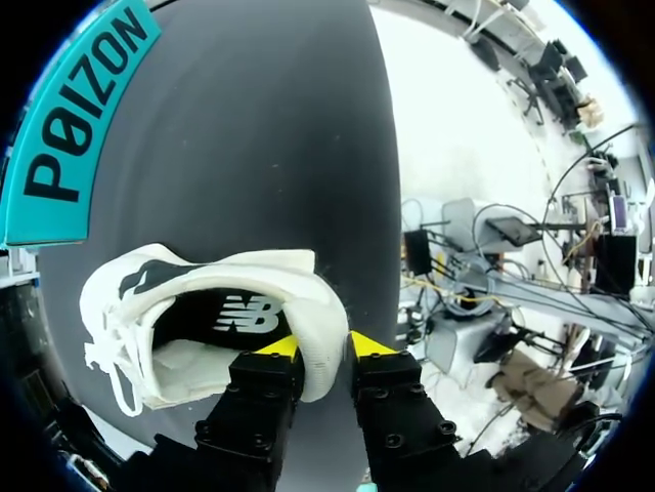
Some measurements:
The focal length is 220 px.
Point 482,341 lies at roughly 749 millimeters from the camera.
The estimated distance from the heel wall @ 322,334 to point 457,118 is 1600 millimeters.
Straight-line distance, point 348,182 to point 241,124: 125 millimeters.
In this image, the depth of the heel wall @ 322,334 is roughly 98 millimeters.
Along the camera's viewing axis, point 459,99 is 1057 millimeters out.
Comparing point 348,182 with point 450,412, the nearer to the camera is point 348,182.
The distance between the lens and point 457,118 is 1055 millimeters.
